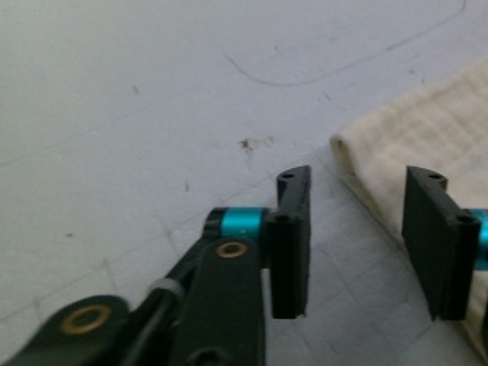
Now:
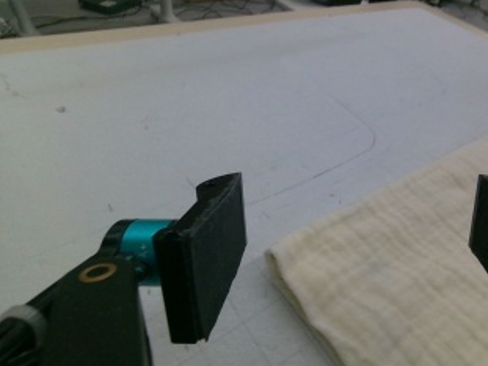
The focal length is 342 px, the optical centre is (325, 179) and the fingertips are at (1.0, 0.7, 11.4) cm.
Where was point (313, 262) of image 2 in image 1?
[395, 154]
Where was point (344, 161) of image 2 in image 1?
[428, 28]
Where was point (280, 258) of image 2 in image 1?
[352, 147]
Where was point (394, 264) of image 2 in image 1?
out of view
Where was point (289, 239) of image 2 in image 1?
[363, 122]
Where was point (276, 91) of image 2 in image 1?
out of view
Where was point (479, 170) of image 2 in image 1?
out of view
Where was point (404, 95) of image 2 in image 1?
out of view
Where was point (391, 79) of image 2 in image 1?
out of view
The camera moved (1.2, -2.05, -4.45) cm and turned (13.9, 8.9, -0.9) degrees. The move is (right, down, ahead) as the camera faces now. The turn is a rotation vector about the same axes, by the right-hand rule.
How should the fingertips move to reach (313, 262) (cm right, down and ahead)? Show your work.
In image 1: (395, 154)
Lens distortion: small
Corrected for the turn = (395, 154) rotated by (-13.9, -8.9, 0.9) degrees = (341, 238)
Disparity in x = 341 - 313 = 28 px
Pixels from centre = 341 - 325 = 16 px
Depth = (focal length · move right - pixels from centre · move ahead) / disparity = (342 · 1.2 - 16 · (-4.45)) / 28 = (410.4 - (-71.2)) / 28 = 481.6 / 28 = 17.2 cm
Right of the camera = (x - centre x) · depth / focal length = (313 - 325) · 17.2 / 342 = -0.6 cm
Down from the camera = (y - centre y) · depth / focal length = (262 - 179) · 17.2 / 342 = 4.2 cm
Offset = (right, down, depth) - fingertips = (-0.6, 4.2, 17.2) - (1.0, 0.7, 11.4) = (-1.6, 3.5, 5.8) cm
Is that point where the fingertips would close? no
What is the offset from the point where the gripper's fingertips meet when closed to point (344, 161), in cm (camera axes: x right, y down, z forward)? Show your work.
In image 1: (428, 28)
Lens distortion: small
Corrected for the turn = (428, 28) rotated by (-13.9, -8.9, 0.9) degrees = (368, 123)
Disparity in y = 123 - 161 = -38 px
Pixels from centre = 123 - 179 = -56 px
Depth = (focal length · move down - pixels from centre · move ahead) / disparity = (342 · (-2.05) - (-56) · (-4.45)) / (-38) = (-701.1 - 249.2) / (-38) = -950.3 / (-38) = 25.0 cm
Right of the camera = (x - centre x) · depth / focal length = (344 - 325) · 25.0 / 342 = 1.4 cm
Down from the camera = (y - centre y) · depth / focal length = (161 - 179) · 25.0 / 342 = -1.3 cm
Offset = (right, down, depth) - fingertips = (1.4, -1.3, 25.0) - (1.0, 0.7, 11.4) = (0.4, -2.0, 13.6) cm
Is that point where the fingertips would close? no
